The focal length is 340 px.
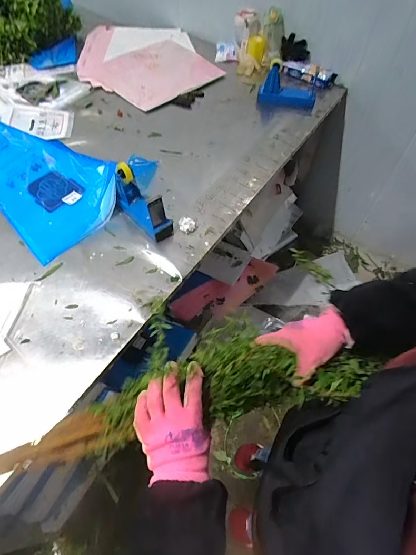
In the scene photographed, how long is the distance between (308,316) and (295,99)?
96.9 centimetres

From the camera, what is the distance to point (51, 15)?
4.132 ft

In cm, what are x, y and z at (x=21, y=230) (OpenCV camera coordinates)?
(-48.2, -12.2, 86.9)

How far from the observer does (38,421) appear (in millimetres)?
642

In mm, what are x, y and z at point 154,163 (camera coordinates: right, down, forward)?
(-161, -342, 1009)

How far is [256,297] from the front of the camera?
1.57m

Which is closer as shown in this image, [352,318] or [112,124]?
[352,318]

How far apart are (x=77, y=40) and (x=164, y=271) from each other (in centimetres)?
123.8

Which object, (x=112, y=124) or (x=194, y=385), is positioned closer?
(x=194, y=385)

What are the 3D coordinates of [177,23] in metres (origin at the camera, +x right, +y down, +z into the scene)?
(-0.134, -1.121, 1.479)

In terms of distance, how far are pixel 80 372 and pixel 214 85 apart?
111.8cm

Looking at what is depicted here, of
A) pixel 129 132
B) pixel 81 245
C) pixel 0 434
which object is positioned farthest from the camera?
pixel 129 132

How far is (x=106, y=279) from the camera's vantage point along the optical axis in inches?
32.19

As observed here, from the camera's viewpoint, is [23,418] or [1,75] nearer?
[23,418]

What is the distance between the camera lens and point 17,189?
0.94m

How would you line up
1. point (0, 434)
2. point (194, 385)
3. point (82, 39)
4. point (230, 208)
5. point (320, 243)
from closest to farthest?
point (194, 385)
point (0, 434)
point (230, 208)
point (82, 39)
point (320, 243)

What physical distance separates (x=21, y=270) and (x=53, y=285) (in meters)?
0.09

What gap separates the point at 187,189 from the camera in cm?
97.3

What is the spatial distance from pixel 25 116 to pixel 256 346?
111.4 centimetres

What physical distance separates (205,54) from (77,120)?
0.60 metres

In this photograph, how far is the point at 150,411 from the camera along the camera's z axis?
1.357 ft

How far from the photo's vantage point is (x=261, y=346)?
49.4cm

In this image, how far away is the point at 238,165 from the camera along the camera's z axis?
103.0cm
